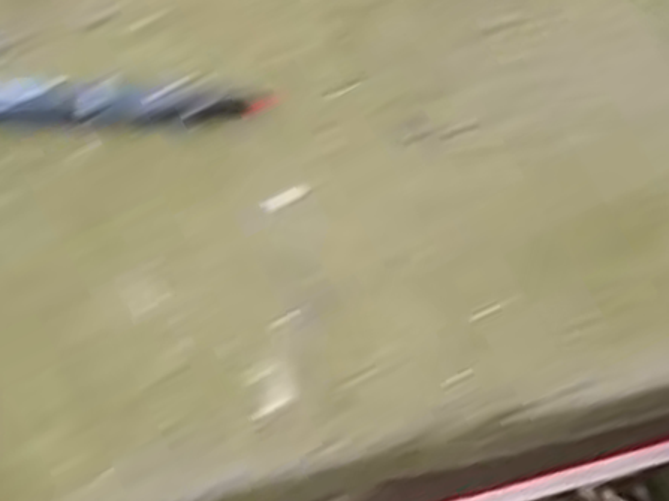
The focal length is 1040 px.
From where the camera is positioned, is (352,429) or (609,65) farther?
(609,65)

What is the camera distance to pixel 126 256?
0.754 feet

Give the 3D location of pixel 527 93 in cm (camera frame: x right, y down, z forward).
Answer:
(4.5, -3.7, 24.5)

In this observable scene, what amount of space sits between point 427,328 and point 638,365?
4.7cm

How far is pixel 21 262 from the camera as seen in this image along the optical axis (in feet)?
0.745

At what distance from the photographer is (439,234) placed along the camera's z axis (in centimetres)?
23.5

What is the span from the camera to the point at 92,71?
0.770 feet

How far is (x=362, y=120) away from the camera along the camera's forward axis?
241 mm

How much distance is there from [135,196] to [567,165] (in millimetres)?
99

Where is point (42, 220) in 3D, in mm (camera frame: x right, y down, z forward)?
(-65, -7, 229)

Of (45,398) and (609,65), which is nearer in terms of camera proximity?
(45,398)

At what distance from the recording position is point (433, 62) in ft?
0.805

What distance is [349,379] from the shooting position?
0.744 ft

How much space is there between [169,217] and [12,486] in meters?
0.066

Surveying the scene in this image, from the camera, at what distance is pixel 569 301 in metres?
0.235

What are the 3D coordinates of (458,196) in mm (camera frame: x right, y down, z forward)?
(28, -12, 238)

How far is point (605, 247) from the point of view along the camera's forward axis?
0.237 meters

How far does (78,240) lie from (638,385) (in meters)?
0.128
